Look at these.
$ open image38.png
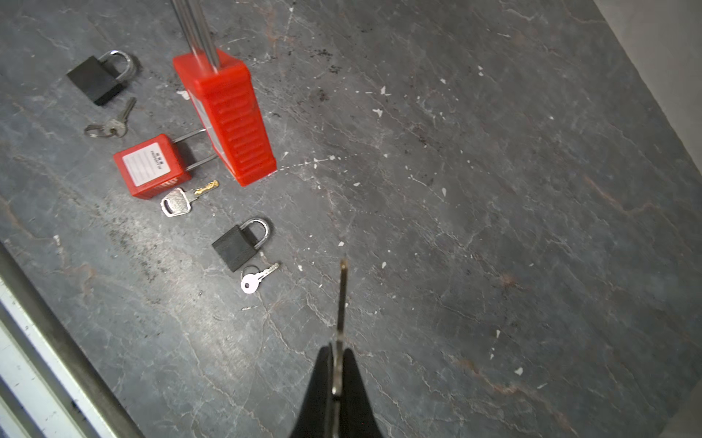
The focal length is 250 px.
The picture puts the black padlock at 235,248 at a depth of 22.9 centimeters.
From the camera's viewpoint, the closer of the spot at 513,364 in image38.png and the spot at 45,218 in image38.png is the spot at 45,218 in image38.png.
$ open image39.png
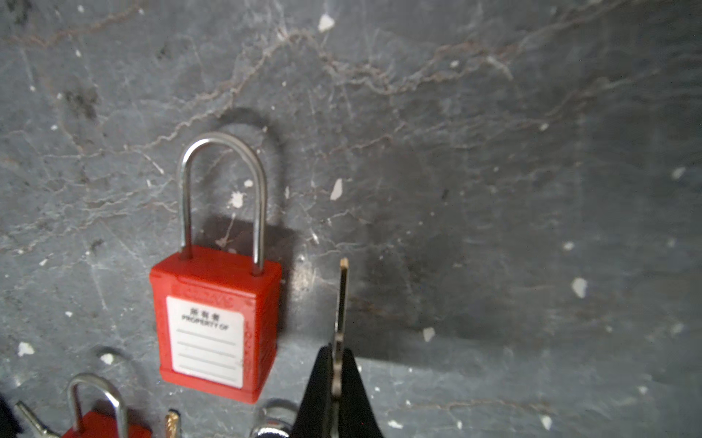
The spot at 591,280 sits 8.0 centimeters from the camera.
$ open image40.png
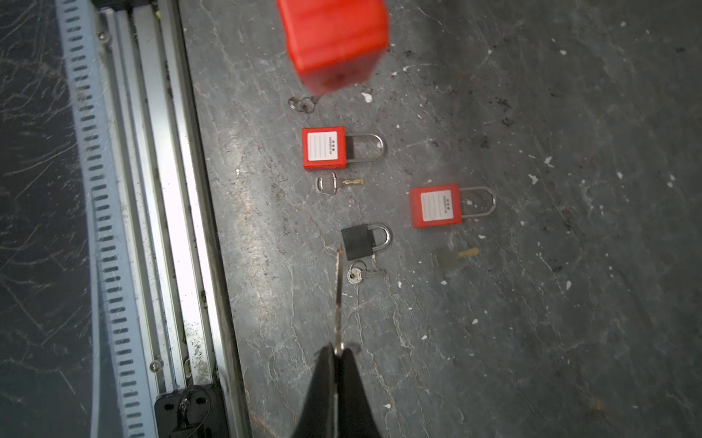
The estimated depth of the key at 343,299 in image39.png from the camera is 9.3 centimeters.
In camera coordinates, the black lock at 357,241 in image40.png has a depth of 26.0 centimeters.
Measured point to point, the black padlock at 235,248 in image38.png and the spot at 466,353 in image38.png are 26.6 centimeters apart.
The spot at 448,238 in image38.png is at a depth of 27.8 centimeters.
